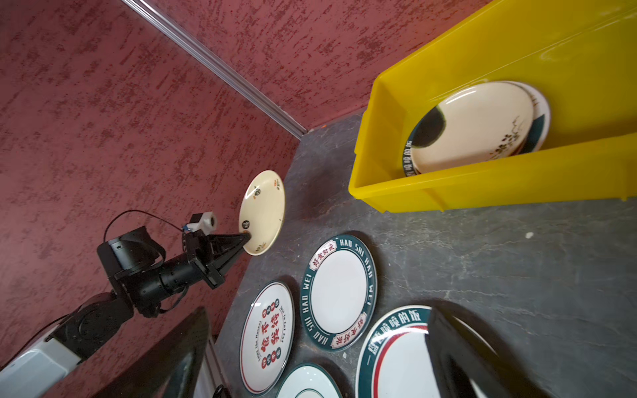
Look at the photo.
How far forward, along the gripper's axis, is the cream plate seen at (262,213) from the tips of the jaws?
around 32 centimeters
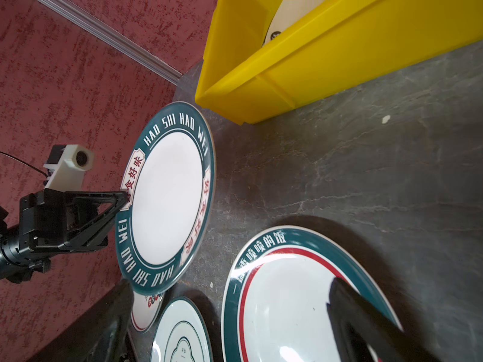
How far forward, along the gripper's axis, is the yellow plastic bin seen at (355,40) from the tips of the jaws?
around 12 centimeters
